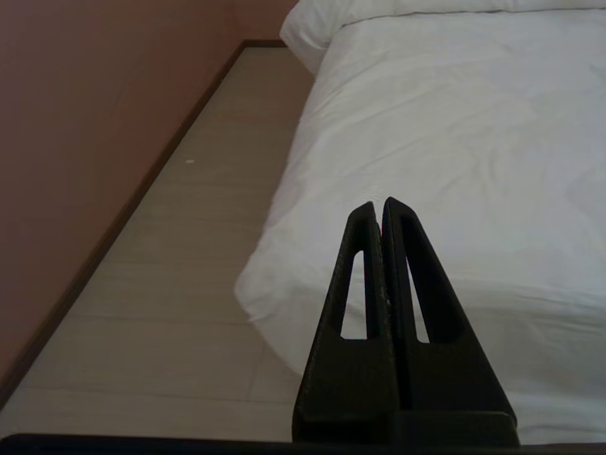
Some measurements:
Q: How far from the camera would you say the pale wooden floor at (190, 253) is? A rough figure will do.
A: 130 centimetres
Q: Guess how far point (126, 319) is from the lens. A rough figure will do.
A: 114 centimetres
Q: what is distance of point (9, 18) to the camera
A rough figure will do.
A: 101 centimetres
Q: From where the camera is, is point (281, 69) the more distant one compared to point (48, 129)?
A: yes
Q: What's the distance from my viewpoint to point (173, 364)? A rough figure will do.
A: 102 centimetres
